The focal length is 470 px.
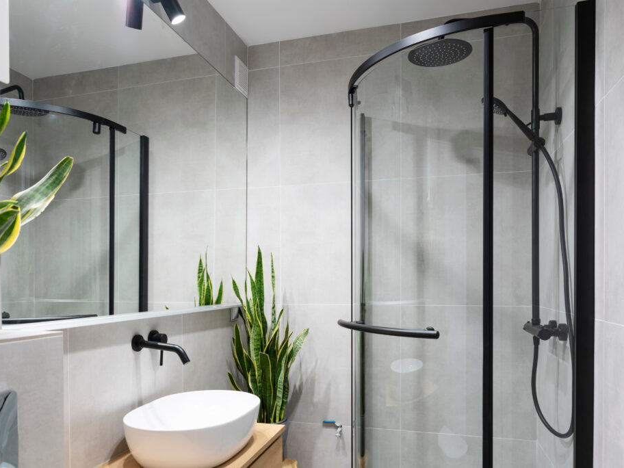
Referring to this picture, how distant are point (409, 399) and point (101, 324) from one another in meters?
1.01

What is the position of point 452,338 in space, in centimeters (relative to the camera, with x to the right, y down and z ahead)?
(43, 32, 144)

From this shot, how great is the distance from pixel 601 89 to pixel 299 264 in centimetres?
159

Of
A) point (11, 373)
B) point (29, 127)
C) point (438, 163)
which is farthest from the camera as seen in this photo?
point (438, 163)

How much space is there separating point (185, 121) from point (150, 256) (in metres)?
0.63

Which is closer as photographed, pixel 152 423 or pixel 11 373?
pixel 11 373

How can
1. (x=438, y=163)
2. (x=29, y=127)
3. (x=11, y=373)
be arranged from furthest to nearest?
(x=438, y=163), (x=29, y=127), (x=11, y=373)

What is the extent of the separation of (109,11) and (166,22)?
0.35 m

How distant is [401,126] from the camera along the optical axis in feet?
5.14

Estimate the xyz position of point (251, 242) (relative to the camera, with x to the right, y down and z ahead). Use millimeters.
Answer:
(-339, 48, 2611)

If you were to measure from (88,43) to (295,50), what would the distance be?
1332mm

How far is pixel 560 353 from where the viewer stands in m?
1.38

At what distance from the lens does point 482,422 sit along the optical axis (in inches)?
54.6

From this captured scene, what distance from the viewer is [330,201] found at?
2.48m

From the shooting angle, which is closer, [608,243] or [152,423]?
[608,243]

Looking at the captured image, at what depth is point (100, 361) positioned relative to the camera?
4.71ft

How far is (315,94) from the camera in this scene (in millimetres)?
2542

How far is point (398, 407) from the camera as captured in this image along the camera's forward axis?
1585 mm

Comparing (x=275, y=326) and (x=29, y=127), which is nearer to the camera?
(x=29, y=127)

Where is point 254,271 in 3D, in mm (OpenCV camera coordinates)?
(-325, 213, 2623)

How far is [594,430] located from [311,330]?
1383mm

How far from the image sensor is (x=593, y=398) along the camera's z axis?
4.45 ft

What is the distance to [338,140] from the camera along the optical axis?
2.49 m
